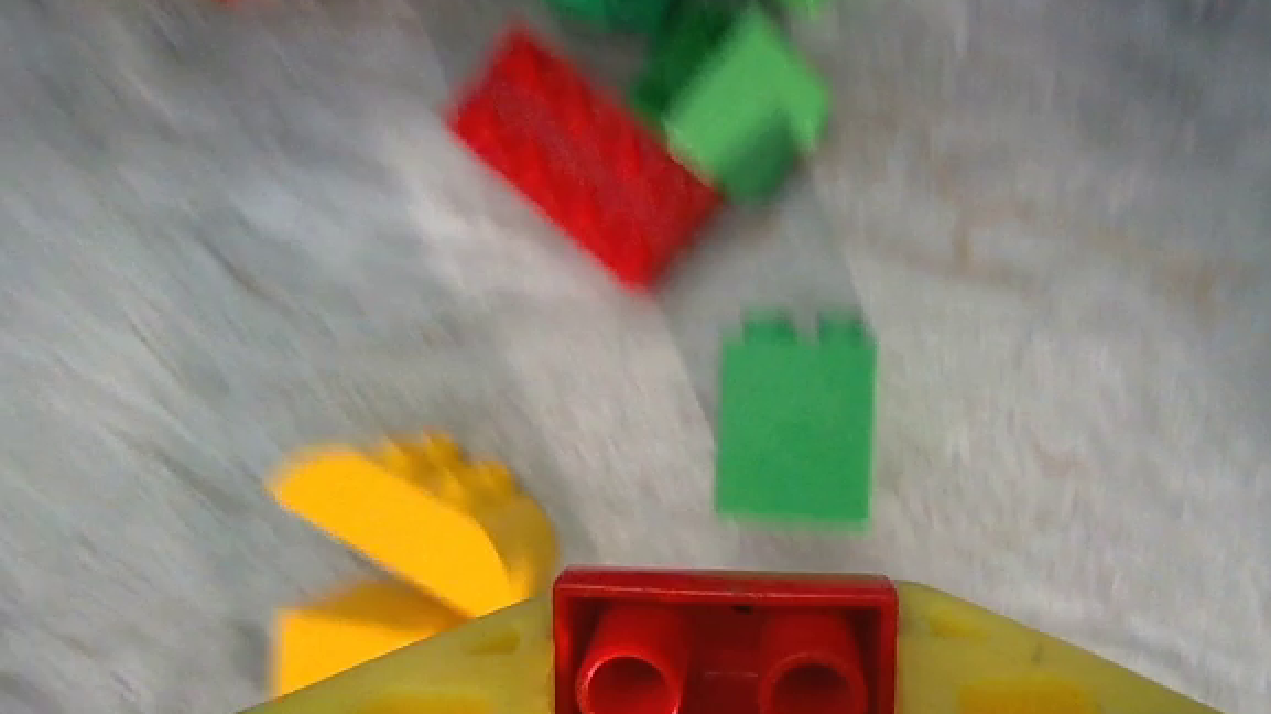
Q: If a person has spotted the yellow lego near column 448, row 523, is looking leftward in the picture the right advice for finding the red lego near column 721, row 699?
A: no
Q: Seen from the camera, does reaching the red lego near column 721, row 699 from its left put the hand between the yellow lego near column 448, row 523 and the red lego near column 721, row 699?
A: yes
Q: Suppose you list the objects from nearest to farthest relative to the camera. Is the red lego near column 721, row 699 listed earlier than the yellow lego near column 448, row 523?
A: yes
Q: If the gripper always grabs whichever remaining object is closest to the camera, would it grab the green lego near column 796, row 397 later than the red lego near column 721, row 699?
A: yes
